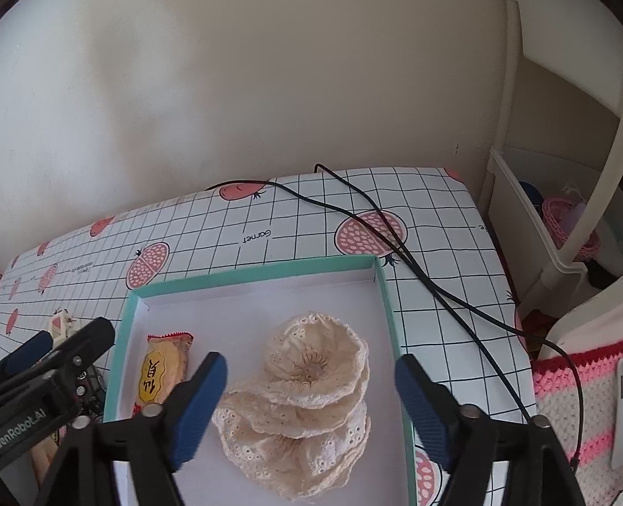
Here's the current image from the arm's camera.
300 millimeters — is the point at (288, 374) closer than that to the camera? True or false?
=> true
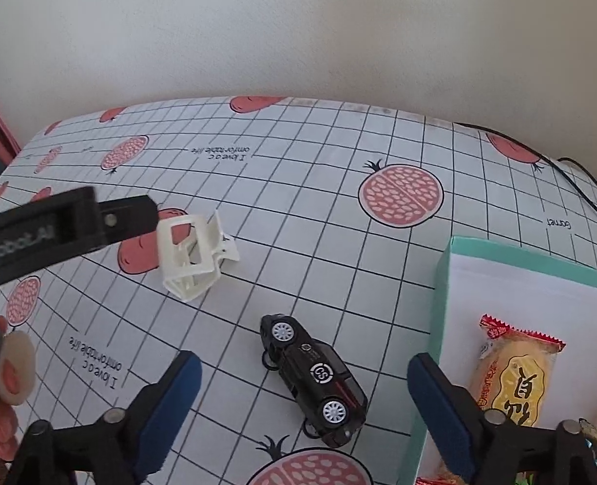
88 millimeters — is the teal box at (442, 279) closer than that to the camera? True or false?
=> false
